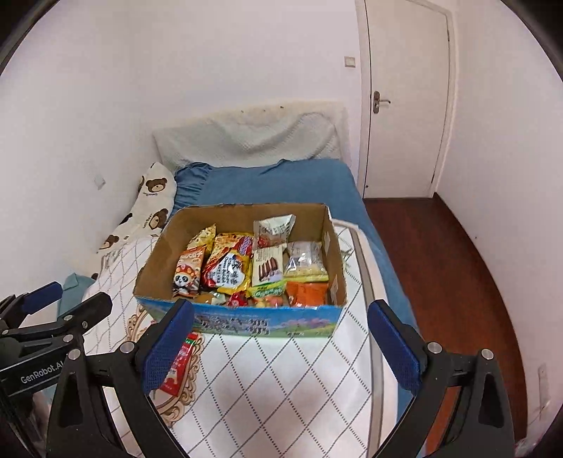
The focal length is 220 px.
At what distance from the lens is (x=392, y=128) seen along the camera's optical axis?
138.8cm

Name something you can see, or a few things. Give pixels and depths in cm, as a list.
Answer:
- open cardboard box (246, 322): 31.9 cm
- red packet (178, 366): 31.5 cm
- orange packet (306, 294): 39.1 cm

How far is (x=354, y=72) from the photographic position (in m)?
1.04

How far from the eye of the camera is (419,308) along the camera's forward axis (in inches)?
43.19

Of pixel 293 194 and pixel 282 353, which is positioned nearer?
pixel 282 353

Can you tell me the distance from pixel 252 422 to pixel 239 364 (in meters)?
0.11

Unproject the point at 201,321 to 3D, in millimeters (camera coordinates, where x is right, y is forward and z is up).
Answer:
(-134, 331, -141)

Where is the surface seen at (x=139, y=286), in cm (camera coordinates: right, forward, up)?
(-25.2, 31.9, -8.7)

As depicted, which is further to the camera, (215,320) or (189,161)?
(189,161)

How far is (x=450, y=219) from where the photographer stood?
161.5cm

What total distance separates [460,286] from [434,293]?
0.845ft

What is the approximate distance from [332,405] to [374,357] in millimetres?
107

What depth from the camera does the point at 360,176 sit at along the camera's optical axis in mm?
1748

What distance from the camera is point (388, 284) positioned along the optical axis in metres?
0.42

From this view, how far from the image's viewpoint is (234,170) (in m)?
1.63

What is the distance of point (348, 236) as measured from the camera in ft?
1.80

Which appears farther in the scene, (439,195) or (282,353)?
(439,195)

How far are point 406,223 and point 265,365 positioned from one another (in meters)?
1.77
